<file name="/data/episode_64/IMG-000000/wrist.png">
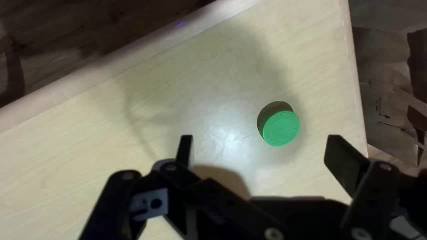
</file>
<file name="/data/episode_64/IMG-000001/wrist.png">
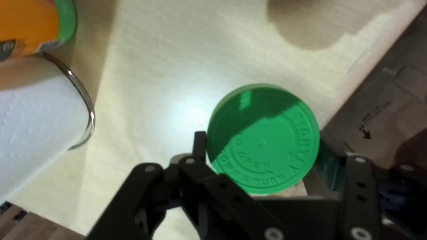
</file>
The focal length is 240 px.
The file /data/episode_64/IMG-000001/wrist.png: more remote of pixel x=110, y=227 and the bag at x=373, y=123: The bag at x=373, y=123.
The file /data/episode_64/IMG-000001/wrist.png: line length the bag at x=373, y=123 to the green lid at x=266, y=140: 186 mm.
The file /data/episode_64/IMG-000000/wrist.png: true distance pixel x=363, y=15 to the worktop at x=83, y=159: 515 mm.
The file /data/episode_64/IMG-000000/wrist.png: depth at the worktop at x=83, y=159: 381 mm.
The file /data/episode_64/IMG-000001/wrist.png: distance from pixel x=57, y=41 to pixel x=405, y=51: 372 mm.
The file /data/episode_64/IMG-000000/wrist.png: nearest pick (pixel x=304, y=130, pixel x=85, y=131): Pixel x=85, y=131.
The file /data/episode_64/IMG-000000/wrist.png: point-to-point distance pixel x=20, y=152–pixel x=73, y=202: 116 mm.
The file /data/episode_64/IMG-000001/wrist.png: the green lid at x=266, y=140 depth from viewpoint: 153 mm.
